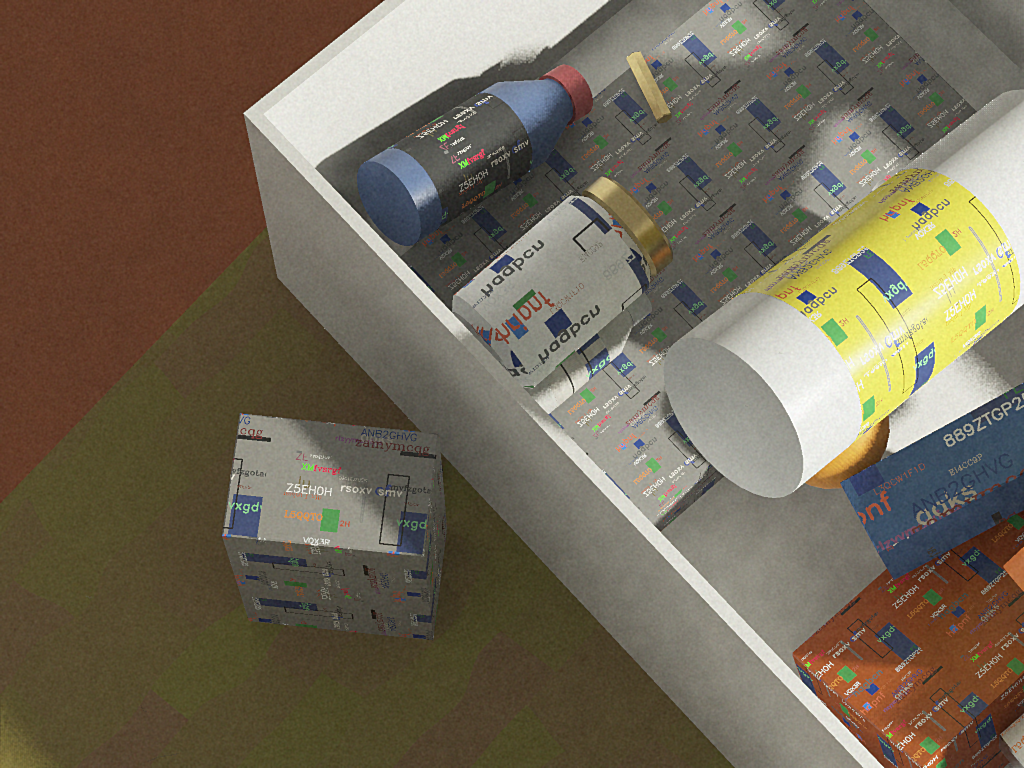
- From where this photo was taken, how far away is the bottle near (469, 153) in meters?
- About 1.65 m.
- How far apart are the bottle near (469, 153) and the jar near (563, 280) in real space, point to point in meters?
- About 0.11 m.
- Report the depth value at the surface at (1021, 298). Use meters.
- About 1.53 m.
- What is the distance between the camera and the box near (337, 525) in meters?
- About 1.55 m.
